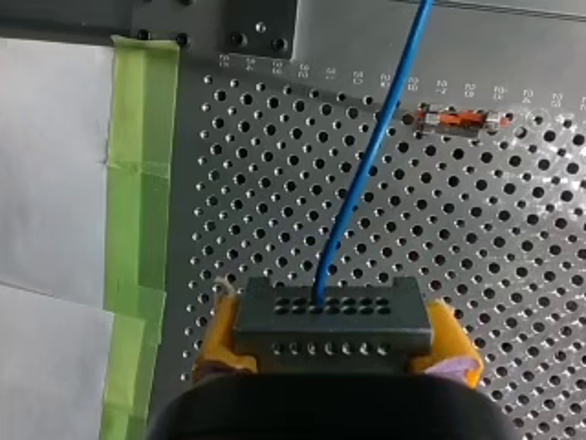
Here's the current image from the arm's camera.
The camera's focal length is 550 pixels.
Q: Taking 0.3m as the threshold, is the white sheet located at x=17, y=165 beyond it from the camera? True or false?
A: true
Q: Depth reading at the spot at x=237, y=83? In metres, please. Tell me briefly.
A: Approximately 0.420m.
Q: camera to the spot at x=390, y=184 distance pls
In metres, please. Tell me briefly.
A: Somewhere near 0.409m.
